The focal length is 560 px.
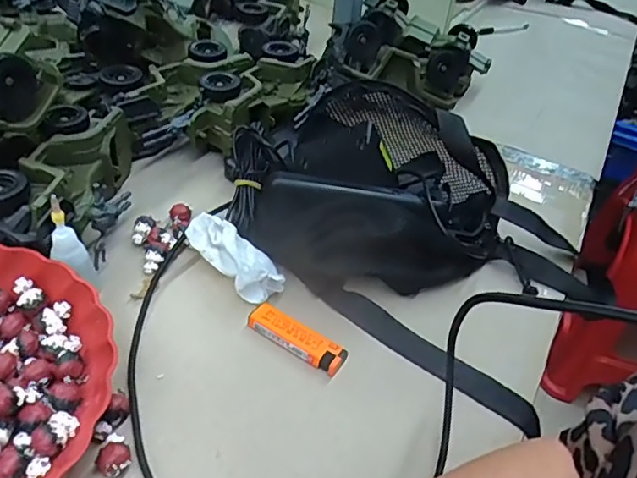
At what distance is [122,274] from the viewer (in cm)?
47.9

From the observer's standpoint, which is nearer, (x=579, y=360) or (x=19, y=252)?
(x=19, y=252)

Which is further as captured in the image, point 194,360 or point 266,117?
point 266,117

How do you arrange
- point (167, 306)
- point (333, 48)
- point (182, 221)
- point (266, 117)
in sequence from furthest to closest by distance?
point (333, 48) > point (266, 117) > point (182, 221) > point (167, 306)

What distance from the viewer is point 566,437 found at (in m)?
0.34

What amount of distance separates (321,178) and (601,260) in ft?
4.32

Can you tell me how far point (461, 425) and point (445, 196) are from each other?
8.50 inches

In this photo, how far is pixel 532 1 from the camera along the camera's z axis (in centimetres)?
121.5

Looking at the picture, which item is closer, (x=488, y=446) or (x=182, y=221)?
(x=488, y=446)

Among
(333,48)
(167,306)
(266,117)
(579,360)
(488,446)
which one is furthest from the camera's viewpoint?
(579,360)

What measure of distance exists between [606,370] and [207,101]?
1.07 m

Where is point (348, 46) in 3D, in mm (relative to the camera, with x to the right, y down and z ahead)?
(39, -248, 709)

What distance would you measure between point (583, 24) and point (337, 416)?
3.506 feet

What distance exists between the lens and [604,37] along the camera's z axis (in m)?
1.07

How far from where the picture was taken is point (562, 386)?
126.9 cm

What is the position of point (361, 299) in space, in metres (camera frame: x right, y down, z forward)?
(0.036, 0.051, 0.472)

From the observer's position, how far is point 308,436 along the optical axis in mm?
381

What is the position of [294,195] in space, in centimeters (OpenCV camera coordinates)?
(-2.0, -3.7, 46.7)

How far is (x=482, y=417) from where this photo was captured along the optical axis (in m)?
0.41

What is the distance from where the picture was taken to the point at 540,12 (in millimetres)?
1160

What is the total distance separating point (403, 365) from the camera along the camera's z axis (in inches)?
17.19

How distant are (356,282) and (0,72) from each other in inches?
13.30

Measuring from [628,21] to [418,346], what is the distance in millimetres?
1047
